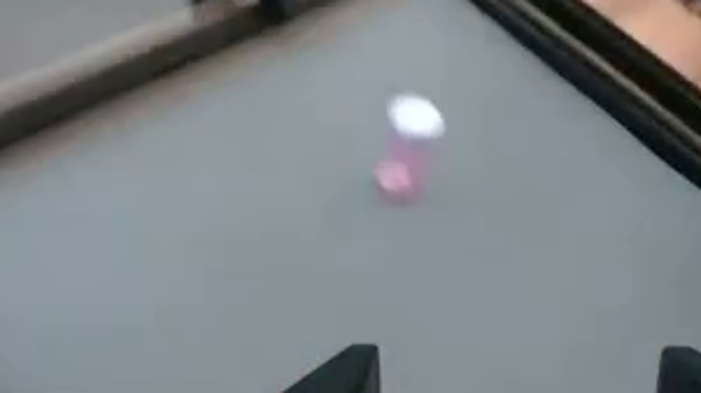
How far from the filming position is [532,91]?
0.54 metres

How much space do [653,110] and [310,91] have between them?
0.810 feet

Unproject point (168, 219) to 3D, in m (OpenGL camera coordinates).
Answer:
(-0.097, -0.013, -0.427)

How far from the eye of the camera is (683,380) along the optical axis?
8.9 cm

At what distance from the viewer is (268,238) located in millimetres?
429

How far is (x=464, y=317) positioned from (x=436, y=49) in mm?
219

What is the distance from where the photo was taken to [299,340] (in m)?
0.39

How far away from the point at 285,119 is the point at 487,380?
205 mm

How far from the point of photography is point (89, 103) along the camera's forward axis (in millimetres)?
464

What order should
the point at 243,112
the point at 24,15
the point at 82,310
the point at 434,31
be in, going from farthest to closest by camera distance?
the point at 24,15 > the point at 434,31 > the point at 243,112 > the point at 82,310

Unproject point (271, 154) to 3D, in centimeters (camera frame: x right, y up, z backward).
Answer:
(-4.5, 2.4, -46.6)

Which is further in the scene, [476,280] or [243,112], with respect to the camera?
[243,112]

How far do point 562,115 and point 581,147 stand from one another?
3.1cm

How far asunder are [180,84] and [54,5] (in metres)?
1.35

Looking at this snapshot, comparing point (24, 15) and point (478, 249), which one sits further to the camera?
point (24, 15)

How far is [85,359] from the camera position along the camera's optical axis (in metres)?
0.37

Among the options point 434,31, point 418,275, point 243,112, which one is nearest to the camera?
point 418,275

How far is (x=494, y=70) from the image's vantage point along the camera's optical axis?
1.793 ft

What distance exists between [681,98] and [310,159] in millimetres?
287

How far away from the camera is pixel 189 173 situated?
44.8 centimetres

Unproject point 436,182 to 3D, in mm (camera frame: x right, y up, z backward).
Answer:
(55, 8, -473)

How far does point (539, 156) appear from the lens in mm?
501
